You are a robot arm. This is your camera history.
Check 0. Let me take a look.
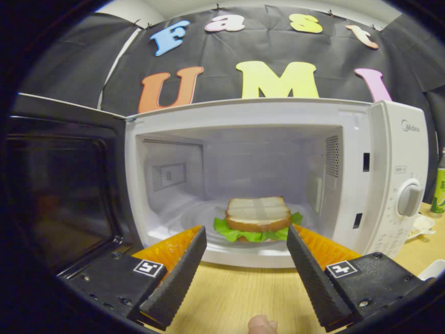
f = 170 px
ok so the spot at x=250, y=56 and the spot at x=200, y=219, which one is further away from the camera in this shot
The spot at x=250, y=56, it's more distant.

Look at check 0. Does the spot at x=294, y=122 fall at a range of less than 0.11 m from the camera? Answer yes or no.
No

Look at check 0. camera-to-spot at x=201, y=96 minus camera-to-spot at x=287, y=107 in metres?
0.450 m behind.

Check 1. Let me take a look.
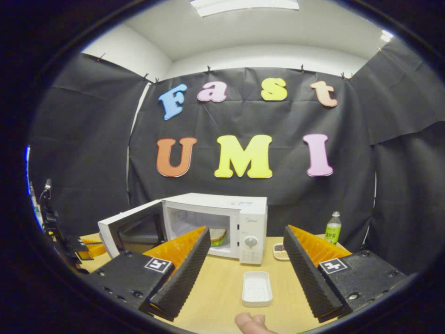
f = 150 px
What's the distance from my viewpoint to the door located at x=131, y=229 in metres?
0.357 m, roughly.

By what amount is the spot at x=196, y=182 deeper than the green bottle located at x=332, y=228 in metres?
Around 0.537 m deeper.

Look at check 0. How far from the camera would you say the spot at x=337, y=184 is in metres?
About 0.161 m from the camera.

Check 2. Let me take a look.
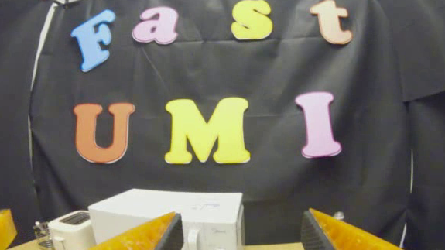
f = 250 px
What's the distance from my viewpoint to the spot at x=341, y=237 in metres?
Roughly 0.108 m from the viewpoint.

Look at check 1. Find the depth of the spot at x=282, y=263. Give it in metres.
Approximately 0.414 m.

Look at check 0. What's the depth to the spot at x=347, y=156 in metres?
0.137 m from the camera.

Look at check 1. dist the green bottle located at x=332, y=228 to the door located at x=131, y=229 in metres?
roughly 0.733 m

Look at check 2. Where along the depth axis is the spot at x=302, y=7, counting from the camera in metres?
I'd estimate 1.049 m.

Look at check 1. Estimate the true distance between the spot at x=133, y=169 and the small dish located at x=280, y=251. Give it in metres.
Close to 1.172 m.

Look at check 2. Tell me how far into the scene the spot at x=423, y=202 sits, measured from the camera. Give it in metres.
The depth is 0.754 m.

